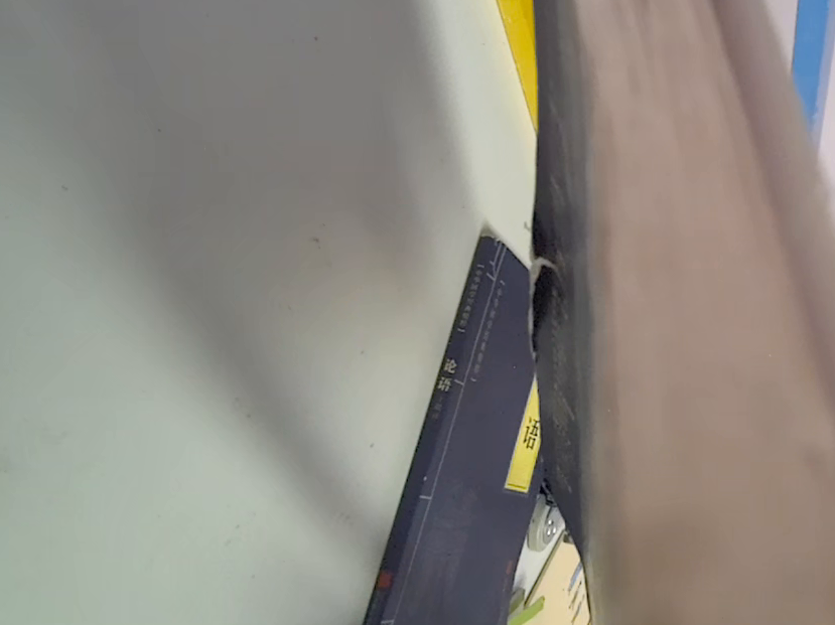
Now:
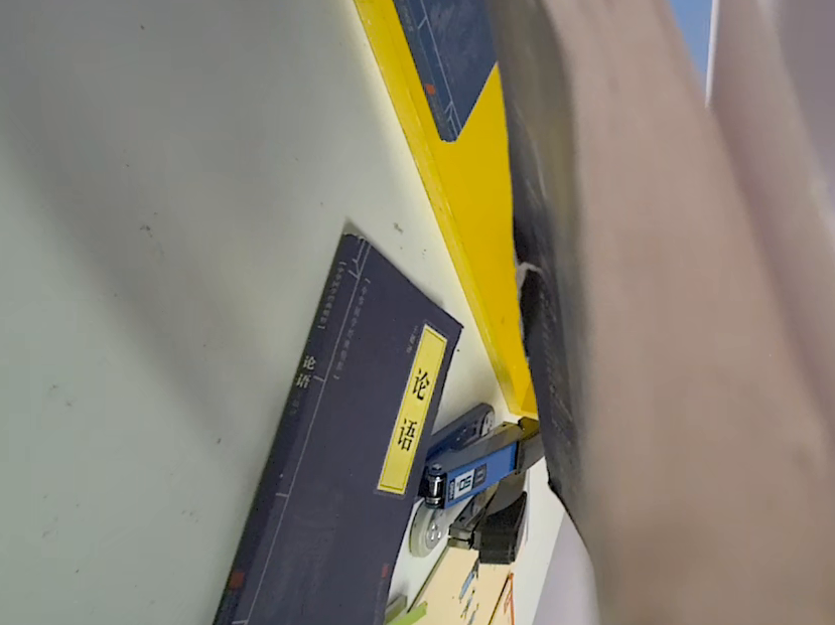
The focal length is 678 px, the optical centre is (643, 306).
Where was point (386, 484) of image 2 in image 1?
[512, 483]
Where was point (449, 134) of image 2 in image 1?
hidden
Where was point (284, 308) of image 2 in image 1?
[428, 312]
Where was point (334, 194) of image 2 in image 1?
[473, 198]
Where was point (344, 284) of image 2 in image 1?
[482, 287]
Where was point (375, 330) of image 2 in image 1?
[507, 331]
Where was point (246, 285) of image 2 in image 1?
[396, 291]
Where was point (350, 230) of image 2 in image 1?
[486, 233]
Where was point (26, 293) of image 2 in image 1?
[214, 309]
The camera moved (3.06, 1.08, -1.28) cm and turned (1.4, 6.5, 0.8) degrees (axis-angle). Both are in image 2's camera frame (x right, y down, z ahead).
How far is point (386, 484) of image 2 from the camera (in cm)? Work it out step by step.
Match in image 1: (512, 483)
Lens distortion: small, but non-square pixels can throw off triangulation
Depth by eye ≈ 40.3 cm
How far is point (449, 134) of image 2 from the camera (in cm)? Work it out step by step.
Match in image 1: hidden, so can't triangulate
Depth by eye ≈ 39.6 cm
